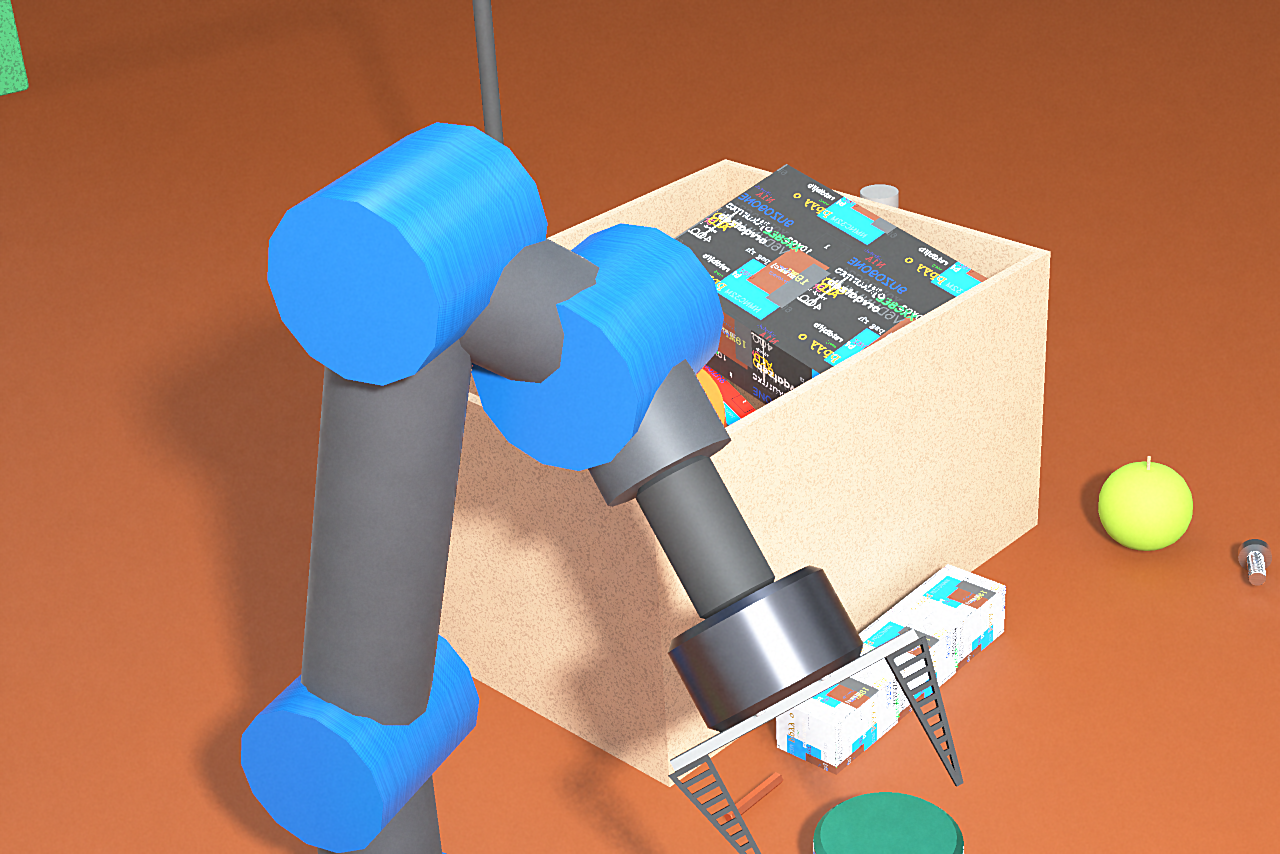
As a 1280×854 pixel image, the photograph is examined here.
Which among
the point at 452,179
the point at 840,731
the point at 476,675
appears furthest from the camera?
the point at 476,675

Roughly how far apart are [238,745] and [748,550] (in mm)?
510

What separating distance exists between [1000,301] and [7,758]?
722 mm

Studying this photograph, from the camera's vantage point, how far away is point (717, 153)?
2.20 meters

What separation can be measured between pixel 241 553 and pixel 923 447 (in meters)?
0.53

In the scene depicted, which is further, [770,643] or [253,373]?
[253,373]

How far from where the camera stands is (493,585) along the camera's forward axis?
4.243ft

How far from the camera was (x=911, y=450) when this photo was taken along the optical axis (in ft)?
4.36

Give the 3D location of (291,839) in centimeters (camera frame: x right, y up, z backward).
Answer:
(-21.1, -25.0, -121.6)

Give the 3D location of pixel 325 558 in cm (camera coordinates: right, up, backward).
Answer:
(-15.0, -6.3, -95.5)

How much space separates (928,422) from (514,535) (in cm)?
29.0

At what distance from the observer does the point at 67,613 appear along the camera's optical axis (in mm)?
1451

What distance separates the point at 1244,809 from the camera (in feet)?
3.91

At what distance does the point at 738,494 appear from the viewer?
1.20 metres

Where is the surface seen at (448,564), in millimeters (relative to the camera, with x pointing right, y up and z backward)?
(-126, -91, -1322)

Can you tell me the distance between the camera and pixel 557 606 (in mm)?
1251

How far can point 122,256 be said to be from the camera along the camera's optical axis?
6.663 feet

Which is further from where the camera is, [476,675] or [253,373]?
[253,373]

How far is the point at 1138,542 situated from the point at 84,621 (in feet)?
2.48

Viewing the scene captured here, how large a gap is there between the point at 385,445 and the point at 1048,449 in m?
0.81

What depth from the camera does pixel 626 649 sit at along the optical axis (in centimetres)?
121.6

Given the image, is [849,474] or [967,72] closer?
[849,474]

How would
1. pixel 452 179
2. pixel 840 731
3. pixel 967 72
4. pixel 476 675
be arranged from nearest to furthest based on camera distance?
1. pixel 452 179
2. pixel 840 731
3. pixel 476 675
4. pixel 967 72
